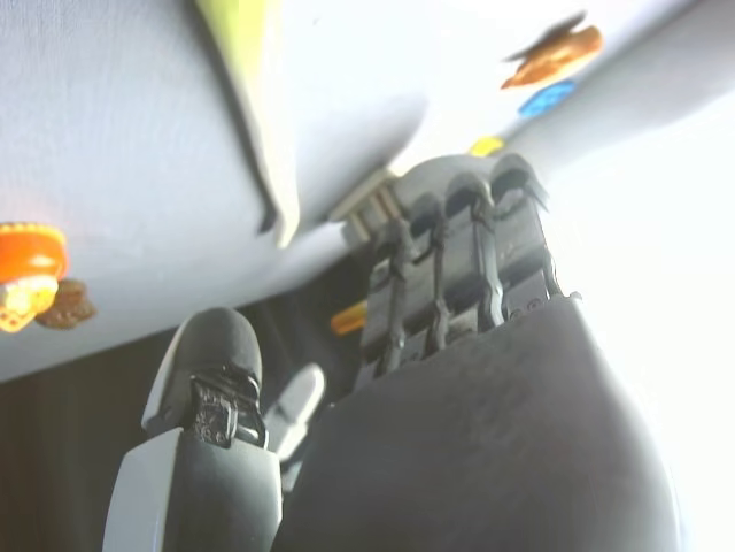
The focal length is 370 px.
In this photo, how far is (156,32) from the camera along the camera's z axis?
14.1cm

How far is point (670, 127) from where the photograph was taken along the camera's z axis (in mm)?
386

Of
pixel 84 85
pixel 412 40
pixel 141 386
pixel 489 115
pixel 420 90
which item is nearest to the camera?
pixel 84 85

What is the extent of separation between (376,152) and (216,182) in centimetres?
14.4

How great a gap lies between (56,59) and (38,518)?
2.317 ft

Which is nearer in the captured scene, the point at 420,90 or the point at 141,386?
the point at 420,90

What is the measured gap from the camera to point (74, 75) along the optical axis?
0.141 m

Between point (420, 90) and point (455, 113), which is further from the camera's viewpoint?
point (455, 113)

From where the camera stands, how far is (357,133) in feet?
0.965

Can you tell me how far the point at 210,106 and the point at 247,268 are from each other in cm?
36.4

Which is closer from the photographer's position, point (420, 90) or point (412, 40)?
point (412, 40)

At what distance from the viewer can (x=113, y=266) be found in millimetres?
327

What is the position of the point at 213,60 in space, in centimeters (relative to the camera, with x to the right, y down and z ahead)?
(-7.9, -10.1, 16.6)

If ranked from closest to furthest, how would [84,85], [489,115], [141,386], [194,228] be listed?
[84,85], [194,228], [489,115], [141,386]

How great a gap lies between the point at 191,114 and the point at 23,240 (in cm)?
12.7

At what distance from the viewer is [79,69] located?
0.460ft

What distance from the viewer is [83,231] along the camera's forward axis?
0.823 feet

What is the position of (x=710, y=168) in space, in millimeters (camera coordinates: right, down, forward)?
(333, -122, 379)

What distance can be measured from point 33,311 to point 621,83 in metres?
0.550

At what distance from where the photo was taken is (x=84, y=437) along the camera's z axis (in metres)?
0.578

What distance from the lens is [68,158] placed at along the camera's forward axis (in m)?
0.181

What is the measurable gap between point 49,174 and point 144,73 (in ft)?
0.269

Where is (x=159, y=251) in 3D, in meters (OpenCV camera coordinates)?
(-0.210, -0.032, 0.340)
